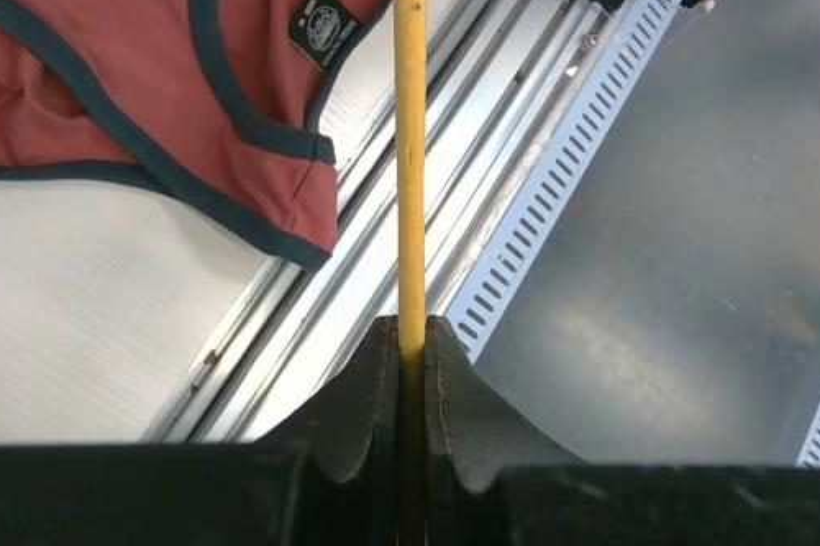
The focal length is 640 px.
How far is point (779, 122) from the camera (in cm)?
58.3
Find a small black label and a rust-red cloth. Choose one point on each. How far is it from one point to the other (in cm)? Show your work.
Small black label: pixel (323, 23), depth ≈ 38.0 cm
Rust-red cloth: pixel (120, 15), depth ≈ 33.8 cm
Difference in the image plane ≈ 10.3 cm
Depth difference = 38.0 − 33.8 = 4.2 cm
Total distance = √(difference in the image plane² + depth difference²) = √(10.3² + 4.2²) = 11.1 cm
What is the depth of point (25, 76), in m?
0.31
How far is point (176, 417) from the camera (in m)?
0.36
